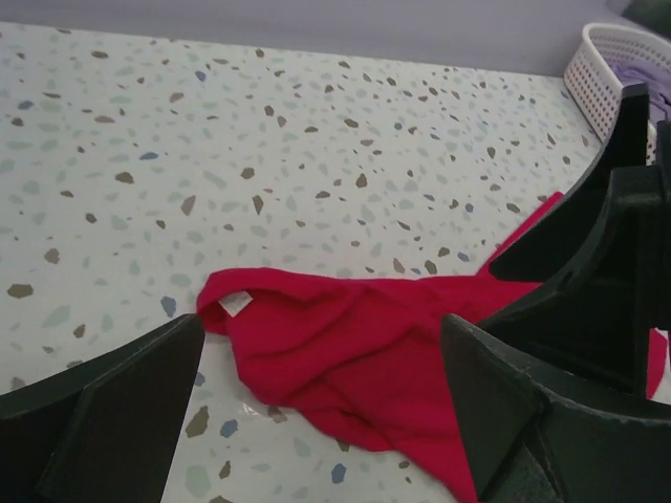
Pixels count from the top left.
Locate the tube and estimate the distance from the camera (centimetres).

not found

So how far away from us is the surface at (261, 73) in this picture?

around 57.1 centimeters

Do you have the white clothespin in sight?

no

